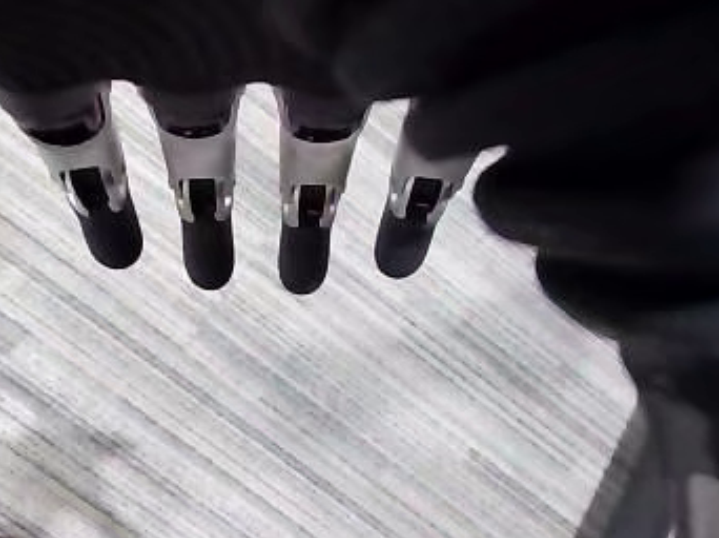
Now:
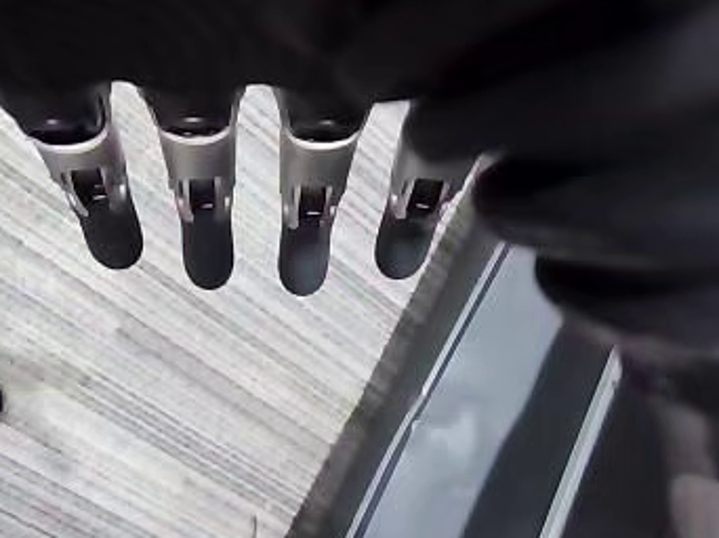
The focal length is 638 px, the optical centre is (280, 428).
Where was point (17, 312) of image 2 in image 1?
[204, 527]
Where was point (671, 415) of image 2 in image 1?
on the gripper
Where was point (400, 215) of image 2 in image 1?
on the gripper
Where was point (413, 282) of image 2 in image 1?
[589, 498]
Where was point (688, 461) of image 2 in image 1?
on the gripper
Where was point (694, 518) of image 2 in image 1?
on the gripper
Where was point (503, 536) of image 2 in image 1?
out of view
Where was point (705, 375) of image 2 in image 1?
on the gripper
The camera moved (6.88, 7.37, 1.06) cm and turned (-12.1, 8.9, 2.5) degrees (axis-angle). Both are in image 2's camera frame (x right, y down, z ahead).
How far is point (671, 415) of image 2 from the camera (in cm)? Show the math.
Same point in image 1: it moves with the camera, so can't triangulate
Depth by eye ~ 7.8 cm
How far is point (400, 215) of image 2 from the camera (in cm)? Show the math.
Same point in image 1: it moves with the camera, so can't triangulate
Depth by eye ~ 14.9 cm
